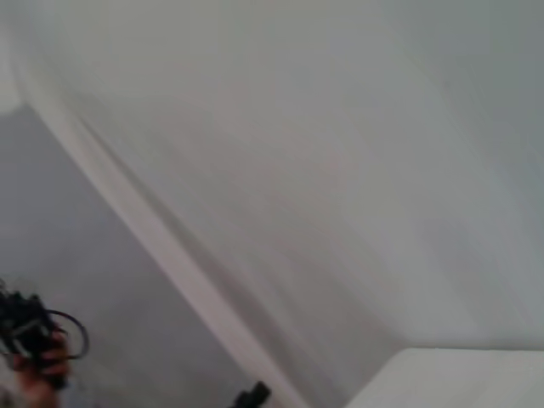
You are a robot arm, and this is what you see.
[request] Find the depth of the surface at column 429, row 164.
[reply] 21.0 inches
[request] Quick one: depth of the surface at column 377, row 378?
[reply] 31.6 inches
[request] Is the surface at column 321, row 256 more than 80 inches from where the picture was taken?
[reply] no
